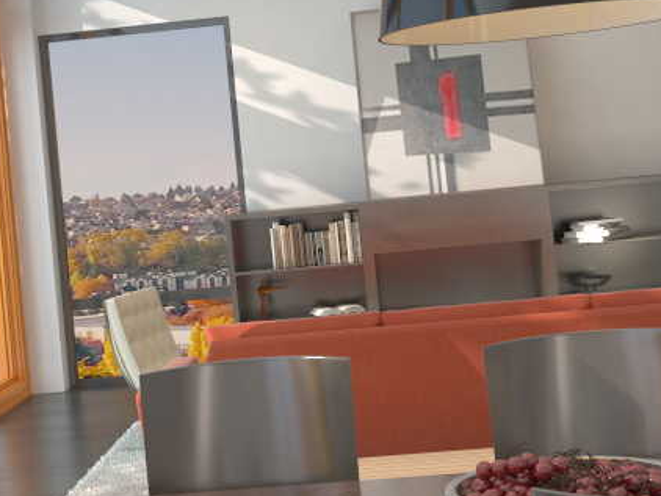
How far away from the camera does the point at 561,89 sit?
983 centimetres

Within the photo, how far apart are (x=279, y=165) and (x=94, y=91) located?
4.80 feet

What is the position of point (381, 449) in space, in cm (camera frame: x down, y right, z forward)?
(74, 18, 520)

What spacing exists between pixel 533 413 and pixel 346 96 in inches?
271

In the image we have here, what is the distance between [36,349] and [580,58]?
438 cm

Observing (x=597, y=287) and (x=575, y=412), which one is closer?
(x=575, y=412)

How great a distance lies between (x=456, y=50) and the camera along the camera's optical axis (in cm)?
964

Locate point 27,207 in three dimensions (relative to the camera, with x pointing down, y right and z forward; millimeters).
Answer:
(-290, -2173, 9861)

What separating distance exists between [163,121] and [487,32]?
749 centimetres

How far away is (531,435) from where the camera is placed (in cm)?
315

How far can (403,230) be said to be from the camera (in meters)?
9.24

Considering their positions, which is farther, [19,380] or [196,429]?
[19,380]

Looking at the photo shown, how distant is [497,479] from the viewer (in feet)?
8.16

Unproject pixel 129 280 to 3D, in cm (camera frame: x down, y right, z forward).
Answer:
(24, -147, 1008)

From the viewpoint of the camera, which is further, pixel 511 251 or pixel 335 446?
pixel 511 251

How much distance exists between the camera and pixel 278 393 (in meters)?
3.22

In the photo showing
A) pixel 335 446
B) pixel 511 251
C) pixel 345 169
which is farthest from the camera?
pixel 345 169

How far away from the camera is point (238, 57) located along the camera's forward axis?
988 cm

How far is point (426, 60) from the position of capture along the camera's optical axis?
31.6 feet

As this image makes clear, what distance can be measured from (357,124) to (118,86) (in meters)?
1.77

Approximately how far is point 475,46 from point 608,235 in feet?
5.29

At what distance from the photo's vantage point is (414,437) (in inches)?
204

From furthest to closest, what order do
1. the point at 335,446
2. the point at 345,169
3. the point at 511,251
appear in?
the point at 345,169
the point at 511,251
the point at 335,446
